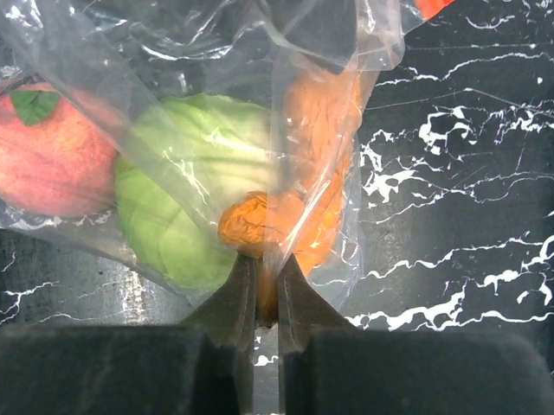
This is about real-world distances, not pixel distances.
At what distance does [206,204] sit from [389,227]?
160 millimetres

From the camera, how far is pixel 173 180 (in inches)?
6.15

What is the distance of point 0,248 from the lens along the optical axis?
23.1 centimetres

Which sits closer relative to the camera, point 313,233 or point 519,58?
point 313,233

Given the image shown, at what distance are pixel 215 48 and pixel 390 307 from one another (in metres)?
0.206

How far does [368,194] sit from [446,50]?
0.123m

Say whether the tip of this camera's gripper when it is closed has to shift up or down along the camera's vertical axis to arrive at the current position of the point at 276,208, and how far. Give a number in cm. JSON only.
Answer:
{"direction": "up", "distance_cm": 2.0}

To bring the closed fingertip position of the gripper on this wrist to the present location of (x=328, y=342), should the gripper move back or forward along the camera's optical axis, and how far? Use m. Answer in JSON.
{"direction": "back", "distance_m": 0.115}

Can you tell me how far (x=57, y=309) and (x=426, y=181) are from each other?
0.867ft

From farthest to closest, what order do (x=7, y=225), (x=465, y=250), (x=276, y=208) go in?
(x=465, y=250) → (x=7, y=225) → (x=276, y=208)

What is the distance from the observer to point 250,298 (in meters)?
0.097

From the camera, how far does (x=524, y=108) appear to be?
286 mm

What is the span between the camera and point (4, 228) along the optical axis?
232 millimetres

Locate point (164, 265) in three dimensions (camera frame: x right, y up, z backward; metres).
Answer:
(-0.048, -0.025, -0.158)

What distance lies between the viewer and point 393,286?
26.8cm

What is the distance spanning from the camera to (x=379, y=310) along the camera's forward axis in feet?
0.872

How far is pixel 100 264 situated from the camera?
239 mm

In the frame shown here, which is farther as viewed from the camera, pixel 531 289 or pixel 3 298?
pixel 531 289

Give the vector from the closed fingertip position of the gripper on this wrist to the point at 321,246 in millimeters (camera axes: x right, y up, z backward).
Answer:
(21, 5, -4)

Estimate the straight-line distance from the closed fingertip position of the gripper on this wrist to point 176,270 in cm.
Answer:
4.0

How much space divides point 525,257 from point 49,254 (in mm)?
336

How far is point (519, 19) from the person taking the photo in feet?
0.944

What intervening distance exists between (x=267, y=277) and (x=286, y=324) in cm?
3.7

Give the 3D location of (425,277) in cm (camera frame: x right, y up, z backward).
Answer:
(10.7, -5.1, -27.1)

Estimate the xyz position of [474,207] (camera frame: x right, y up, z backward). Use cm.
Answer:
(14.7, 0.0, -27.8)

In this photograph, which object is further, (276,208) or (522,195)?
(522,195)

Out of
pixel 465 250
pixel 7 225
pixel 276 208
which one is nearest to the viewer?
pixel 276 208
